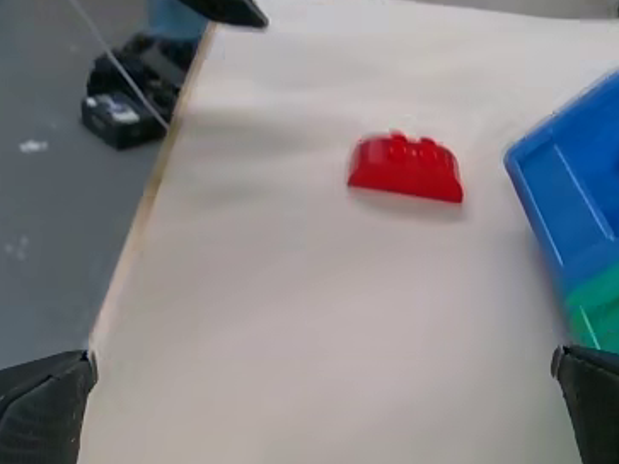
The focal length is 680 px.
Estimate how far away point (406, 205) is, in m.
0.347
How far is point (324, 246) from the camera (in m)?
0.311
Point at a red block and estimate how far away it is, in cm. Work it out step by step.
Position in the image: (393, 162)
Edge pixels: (354, 156), (458, 173)
Size in the image = √((458 − 354)² + (173 − 156)²) = 105 px
Real size ≈ 5.4 cm
Distance from the camera = focal length × real size / size in the image = 680 × 5.4 / 105 = 35.0 cm
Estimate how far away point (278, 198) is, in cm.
33.6
